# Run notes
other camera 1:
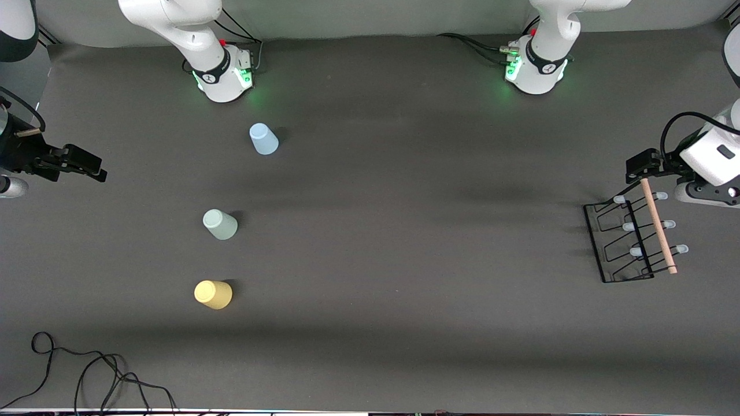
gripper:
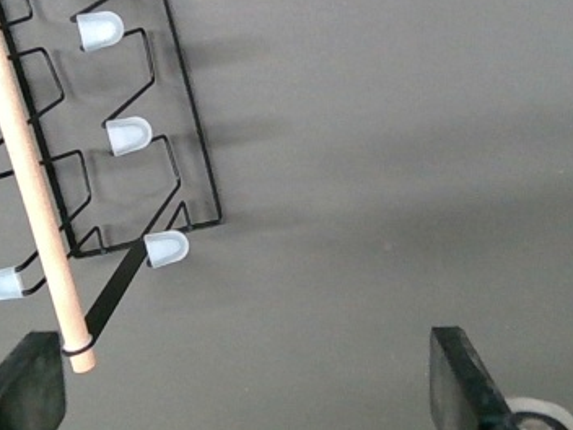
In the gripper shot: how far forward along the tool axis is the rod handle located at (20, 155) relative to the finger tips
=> 18.2 centimeters from the fingertips.
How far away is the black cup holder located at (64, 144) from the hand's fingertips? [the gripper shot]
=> I'd put it at 40.3 centimeters.
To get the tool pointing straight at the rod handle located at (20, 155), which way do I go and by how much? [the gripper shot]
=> 13.6 centimeters to the left and 3.4 centimeters up in the gripper frame.
